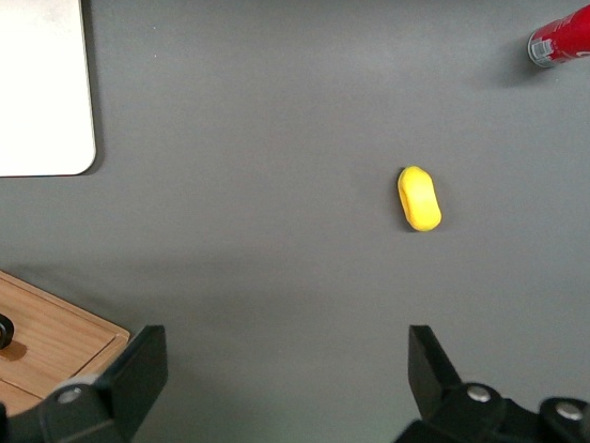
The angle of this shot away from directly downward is 13°.
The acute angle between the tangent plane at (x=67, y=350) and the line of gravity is 5°.
